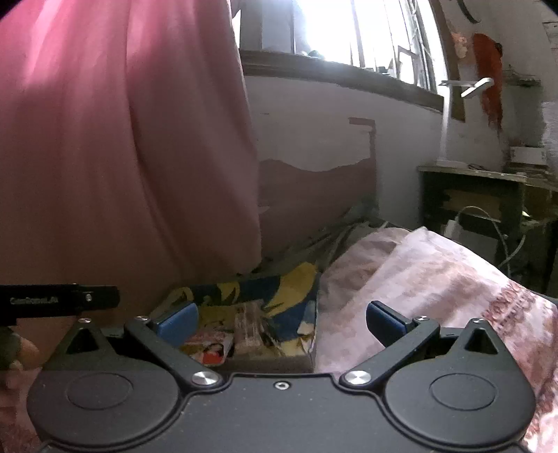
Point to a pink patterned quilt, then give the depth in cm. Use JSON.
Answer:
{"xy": [419, 289], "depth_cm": 33.3}

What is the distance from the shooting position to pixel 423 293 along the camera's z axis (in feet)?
1.06

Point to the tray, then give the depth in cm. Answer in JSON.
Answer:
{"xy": [265, 289], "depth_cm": 53.3}

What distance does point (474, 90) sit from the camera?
63.6 centimetres

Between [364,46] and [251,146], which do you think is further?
[364,46]

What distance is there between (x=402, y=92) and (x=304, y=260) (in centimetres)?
64.9

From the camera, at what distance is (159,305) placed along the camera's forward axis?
527mm

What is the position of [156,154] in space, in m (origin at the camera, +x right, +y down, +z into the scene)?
(-0.236, -0.160, 0.429)

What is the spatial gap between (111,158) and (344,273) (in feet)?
1.65

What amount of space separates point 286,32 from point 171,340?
798mm

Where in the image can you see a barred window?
[348, 31]

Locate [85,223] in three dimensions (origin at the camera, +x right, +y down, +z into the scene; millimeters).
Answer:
(-407, -35, 425)

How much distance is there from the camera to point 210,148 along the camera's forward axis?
420mm

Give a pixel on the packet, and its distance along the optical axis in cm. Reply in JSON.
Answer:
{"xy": [212, 343], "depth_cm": 35.4}

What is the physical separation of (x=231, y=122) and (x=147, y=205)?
23.5 cm

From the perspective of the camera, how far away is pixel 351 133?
665 millimetres

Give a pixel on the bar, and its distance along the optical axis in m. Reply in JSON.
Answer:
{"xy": [248, 329], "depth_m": 0.372}

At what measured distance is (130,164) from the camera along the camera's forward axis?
0.43 m

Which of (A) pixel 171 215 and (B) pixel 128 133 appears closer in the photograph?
(B) pixel 128 133

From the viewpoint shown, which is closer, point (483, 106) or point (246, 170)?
point (246, 170)

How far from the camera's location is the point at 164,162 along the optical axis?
43.4cm

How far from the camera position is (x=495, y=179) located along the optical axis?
20.18 inches
